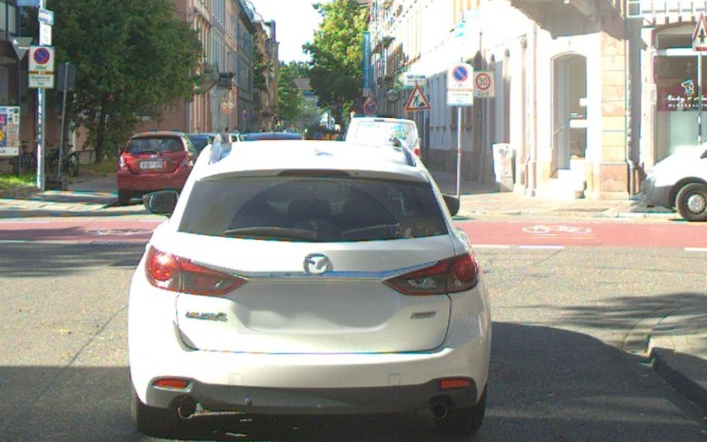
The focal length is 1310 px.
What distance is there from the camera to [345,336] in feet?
19.2

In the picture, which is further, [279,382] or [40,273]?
[40,273]

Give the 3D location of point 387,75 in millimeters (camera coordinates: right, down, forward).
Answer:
(1858, -7648, 71971)

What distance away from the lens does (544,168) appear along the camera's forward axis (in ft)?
95.8

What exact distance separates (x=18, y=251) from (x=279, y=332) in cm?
1059

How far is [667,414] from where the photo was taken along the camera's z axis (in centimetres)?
742

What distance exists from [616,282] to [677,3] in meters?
15.3

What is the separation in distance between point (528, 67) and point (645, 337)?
22425mm

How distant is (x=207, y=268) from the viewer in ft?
19.4

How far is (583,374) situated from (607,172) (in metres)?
19.6

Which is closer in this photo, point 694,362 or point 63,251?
point 694,362

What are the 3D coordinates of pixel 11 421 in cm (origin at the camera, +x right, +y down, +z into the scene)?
(-183, 102, 714)

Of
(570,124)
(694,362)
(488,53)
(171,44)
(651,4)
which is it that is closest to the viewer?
(694,362)

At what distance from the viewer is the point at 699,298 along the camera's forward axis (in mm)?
11890

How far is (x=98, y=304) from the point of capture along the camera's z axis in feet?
36.8

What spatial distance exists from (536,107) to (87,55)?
1651cm

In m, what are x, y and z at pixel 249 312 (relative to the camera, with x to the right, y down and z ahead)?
(-0.46, 0.38, 5.82)

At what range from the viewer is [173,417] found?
5.83 meters

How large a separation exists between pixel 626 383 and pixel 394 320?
9.69 ft

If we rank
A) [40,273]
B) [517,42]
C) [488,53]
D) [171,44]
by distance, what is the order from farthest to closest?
[171,44] → [488,53] → [517,42] → [40,273]

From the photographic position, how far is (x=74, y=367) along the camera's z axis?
8.65 metres

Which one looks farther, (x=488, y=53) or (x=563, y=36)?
(x=488, y=53)

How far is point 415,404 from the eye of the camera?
19.3ft
